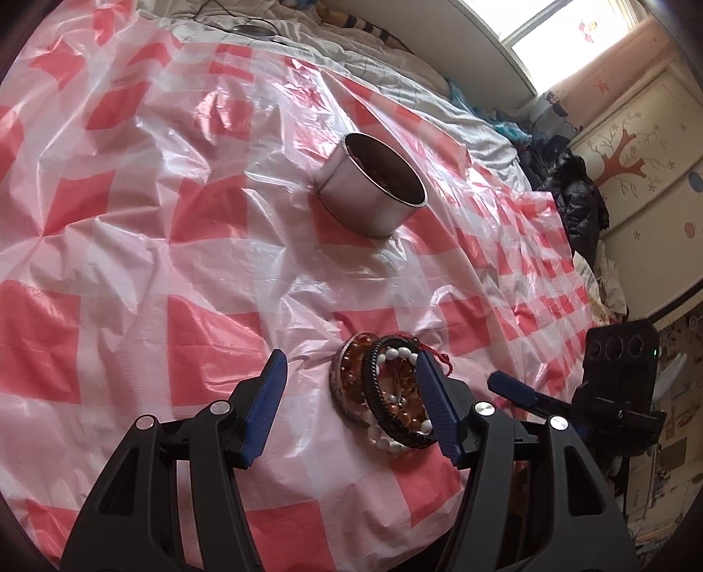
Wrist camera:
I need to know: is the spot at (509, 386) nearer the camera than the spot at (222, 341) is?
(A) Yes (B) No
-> (B) No
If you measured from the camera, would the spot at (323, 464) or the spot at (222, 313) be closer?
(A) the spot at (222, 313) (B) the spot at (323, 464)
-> (B) the spot at (323, 464)
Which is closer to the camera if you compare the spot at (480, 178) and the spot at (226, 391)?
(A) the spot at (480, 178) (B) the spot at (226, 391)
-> (B) the spot at (226, 391)
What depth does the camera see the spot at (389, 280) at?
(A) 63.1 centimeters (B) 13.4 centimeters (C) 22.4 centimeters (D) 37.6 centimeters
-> (C) 22.4 centimeters
